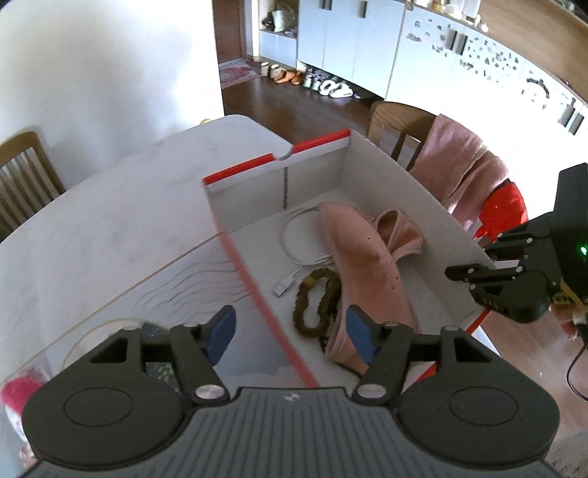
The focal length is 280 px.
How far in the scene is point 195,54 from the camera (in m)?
0.935

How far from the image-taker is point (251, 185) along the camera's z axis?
317mm

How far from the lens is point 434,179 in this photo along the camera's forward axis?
57.7 cm

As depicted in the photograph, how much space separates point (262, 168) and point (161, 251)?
0.180 meters

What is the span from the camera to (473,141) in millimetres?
476

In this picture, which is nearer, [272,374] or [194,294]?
[272,374]

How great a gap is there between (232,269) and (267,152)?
0.237m

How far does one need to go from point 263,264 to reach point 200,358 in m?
0.266

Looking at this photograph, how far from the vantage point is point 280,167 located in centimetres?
32.0

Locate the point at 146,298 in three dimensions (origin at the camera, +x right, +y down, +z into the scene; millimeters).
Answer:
(-184, 66, 313)

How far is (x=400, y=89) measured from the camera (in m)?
1.612

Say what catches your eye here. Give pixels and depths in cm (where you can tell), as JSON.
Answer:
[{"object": "white table", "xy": [110, 206], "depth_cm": 39.3}, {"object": "pink cloth", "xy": [364, 257], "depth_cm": 29.2}, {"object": "brown bead string", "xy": [316, 305]}, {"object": "coiled white cable", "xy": [294, 239]}]

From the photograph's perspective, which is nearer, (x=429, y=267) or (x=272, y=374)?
(x=272, y=374)

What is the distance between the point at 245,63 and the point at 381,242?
305.0 cm

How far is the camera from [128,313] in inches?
11.78

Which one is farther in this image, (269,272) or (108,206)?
(108,206)

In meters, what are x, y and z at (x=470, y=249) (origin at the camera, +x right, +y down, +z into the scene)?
(0.186, 0.003, 0.241)

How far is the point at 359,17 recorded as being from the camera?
1418mm
